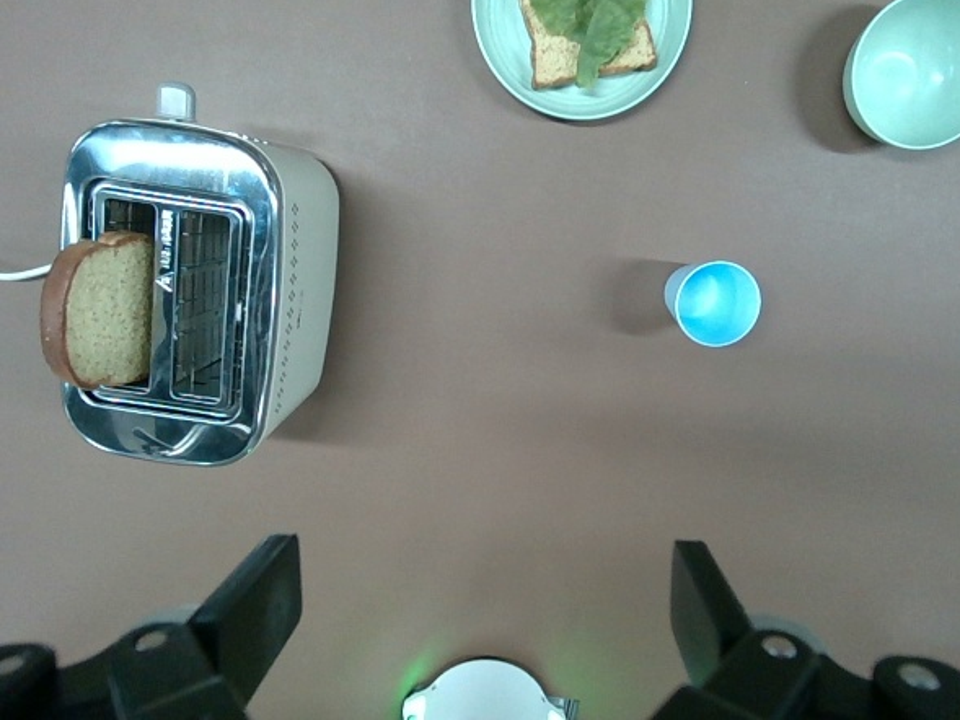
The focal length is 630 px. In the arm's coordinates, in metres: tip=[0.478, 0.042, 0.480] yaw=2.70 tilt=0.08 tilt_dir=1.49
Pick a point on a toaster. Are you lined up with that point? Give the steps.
Toaster: pixel (240, 210)
Where the gripper would land: (503, 321)
Gap right in the picture: about -0.180 m
Gap up in the picture: about 0.109 m
Picture right, in the arm's axes = (cos(yaw), sin(yaw)) = (cos(2.70), sin(2.70)) = (-0.904, 0.427)
Picture up, in the arm's axes = (-sin(yaw), cos(yaw)) = (-0.427, -0.904)
Move = gap right * picture right + gap up * picture up = -0.180 * (-0.904, 0.427) + 0.109 * (-0.427, -0.904) = (0.116, -0.175) m
Target = tip + move = (0.478, 0.042) + (0.116, -0.175) = (0.594, -0.133) m
Length of the move = sqrt(0.116^2 + (-0.175)^2) = 0.210 m
Lined up (within 0.02 m)? 0.210 >= 0.02, so no
